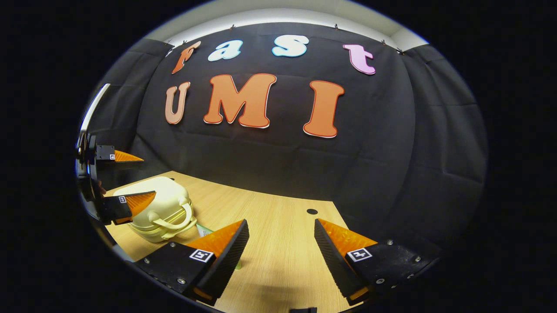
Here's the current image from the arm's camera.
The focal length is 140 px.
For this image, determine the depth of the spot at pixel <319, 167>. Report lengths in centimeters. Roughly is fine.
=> That's 65cm.
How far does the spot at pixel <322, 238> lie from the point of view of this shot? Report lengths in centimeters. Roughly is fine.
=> About 11cm.
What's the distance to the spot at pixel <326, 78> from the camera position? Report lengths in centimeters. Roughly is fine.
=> 51cm, roughly.
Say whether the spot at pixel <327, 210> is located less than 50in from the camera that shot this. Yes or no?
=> yes
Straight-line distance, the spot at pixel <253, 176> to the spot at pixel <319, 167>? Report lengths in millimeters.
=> Best guess: 334mm.
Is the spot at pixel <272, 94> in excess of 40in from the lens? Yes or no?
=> no
